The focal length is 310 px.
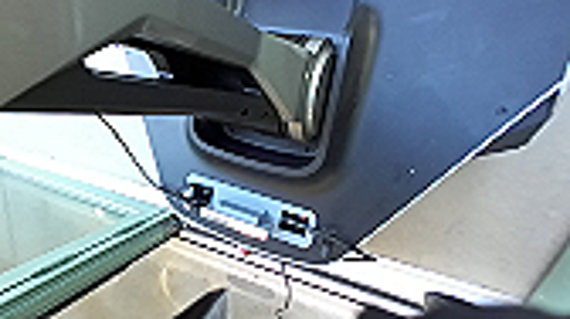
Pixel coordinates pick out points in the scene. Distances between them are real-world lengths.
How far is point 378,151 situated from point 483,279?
0.475 meters

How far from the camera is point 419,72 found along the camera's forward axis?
0.368 m

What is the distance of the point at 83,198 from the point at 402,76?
3.762ft

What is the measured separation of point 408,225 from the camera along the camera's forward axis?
678mm

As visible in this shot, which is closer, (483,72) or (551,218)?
(483,72)

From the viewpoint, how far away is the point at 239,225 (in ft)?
1.504

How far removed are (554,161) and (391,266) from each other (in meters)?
0.378

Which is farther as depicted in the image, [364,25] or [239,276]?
[239,276]

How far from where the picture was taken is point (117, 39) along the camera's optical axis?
143mm

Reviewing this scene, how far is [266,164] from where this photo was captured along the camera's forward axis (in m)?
0.434

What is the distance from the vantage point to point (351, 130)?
0.397 m

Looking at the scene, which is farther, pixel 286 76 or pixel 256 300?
pixel 256 300

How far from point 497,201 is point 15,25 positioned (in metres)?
0.721

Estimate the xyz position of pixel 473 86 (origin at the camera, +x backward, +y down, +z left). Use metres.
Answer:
(-0.352, -0.084, -0.218)

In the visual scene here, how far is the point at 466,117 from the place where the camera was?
0.356 m

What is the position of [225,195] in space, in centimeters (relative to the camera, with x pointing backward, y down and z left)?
(-49.3, 5.7, 9.4)

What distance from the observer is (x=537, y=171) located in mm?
562
